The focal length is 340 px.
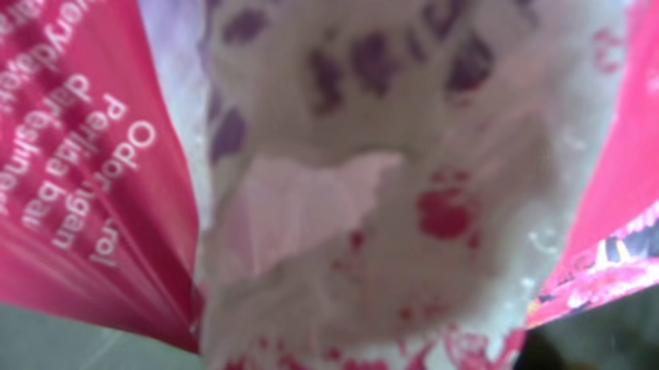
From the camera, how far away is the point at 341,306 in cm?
7.7

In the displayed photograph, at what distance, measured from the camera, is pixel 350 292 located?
0.256ft
